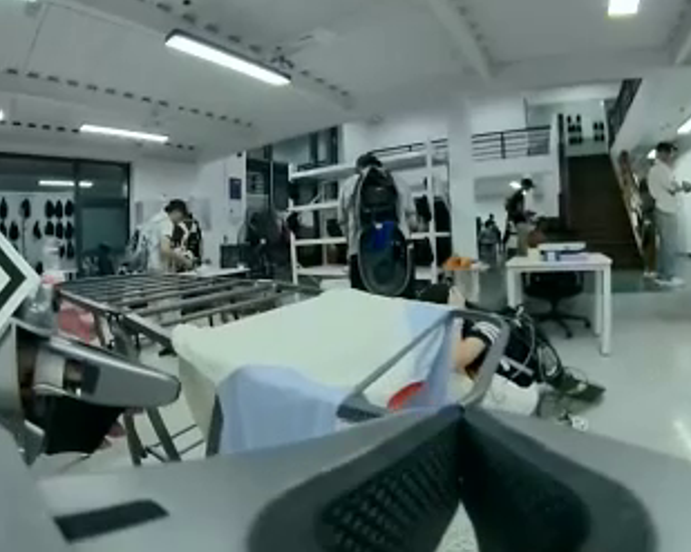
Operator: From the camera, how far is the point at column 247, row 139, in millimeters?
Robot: ~5443 mm
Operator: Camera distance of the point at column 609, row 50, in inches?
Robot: ~88.8 in
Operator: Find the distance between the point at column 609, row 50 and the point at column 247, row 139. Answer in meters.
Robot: ~5.277 m
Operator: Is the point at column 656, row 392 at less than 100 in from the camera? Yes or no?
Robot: yes
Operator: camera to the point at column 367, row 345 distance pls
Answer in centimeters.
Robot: ~66.6 cm
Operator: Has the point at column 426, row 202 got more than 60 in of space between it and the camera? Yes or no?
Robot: yes
